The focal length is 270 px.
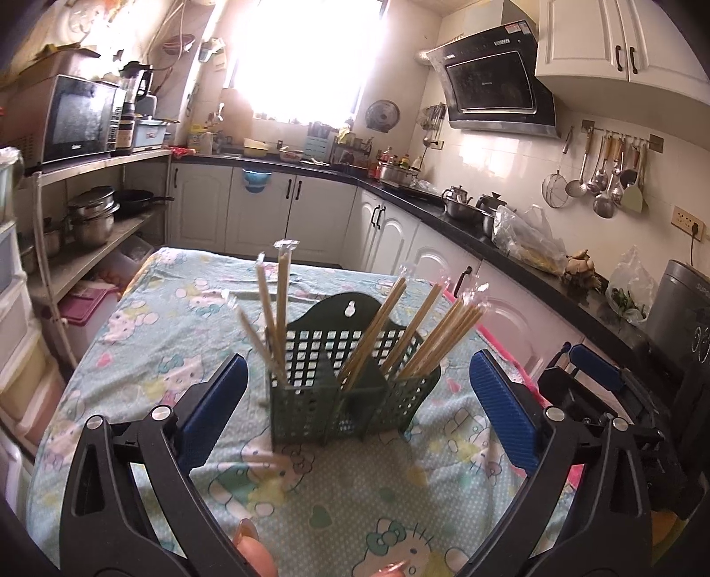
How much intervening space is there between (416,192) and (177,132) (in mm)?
1693

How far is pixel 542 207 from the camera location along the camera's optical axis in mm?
1022

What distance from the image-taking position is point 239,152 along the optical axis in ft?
5.863

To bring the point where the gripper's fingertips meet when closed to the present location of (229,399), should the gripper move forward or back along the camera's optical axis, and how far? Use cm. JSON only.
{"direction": "back", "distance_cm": 4.2}

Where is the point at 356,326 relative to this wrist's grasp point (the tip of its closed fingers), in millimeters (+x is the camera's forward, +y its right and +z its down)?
(169, 3, 13)

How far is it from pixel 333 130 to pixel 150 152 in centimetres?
145.1

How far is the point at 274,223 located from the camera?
1.702 meters

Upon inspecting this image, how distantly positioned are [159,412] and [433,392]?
1.314 ft

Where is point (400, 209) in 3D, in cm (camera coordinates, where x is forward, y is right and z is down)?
(122.0, 21.4, -33.9)

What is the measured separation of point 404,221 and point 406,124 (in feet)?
4.767

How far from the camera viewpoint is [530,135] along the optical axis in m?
1.041

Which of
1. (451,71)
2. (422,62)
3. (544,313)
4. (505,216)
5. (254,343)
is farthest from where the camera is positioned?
(422,62)

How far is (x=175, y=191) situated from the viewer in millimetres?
1388

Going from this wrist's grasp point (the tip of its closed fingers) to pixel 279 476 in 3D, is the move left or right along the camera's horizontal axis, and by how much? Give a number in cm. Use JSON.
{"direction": "left", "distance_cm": 7.6}

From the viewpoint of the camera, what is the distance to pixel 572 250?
0.888m

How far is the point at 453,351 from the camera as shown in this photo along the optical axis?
50.6 cm

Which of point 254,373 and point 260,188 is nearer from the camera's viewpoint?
point 254,373

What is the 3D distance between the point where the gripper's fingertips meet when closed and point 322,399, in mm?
129

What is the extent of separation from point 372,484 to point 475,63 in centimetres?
174.5

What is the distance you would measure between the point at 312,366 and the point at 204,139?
1.956 m

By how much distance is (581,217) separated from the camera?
835 mm

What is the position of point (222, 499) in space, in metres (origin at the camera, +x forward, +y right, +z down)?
(0.176, -0.126, 0.207)

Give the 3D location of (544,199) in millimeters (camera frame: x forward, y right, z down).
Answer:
(1008, 886, -390)

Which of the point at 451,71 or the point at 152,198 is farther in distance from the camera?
the point at 451,71

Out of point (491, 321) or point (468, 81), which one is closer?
point (491, 321)

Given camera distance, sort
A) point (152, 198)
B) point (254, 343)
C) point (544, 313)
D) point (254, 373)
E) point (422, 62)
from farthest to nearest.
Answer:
1. point (422, 62)
2. point (152, 198)
3. point (544, 313)
4. point (254, 373)
5. point (254, 343)

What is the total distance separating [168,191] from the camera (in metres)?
1.352
